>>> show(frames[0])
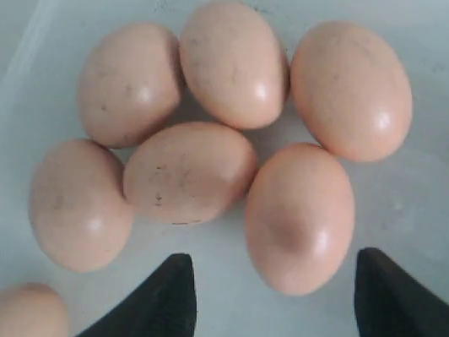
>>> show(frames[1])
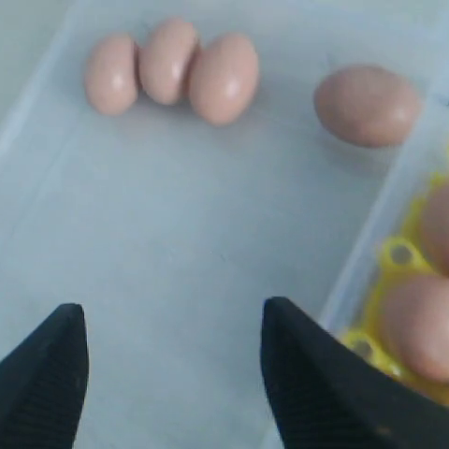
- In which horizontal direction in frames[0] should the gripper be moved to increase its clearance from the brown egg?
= left
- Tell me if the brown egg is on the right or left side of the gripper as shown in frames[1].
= left
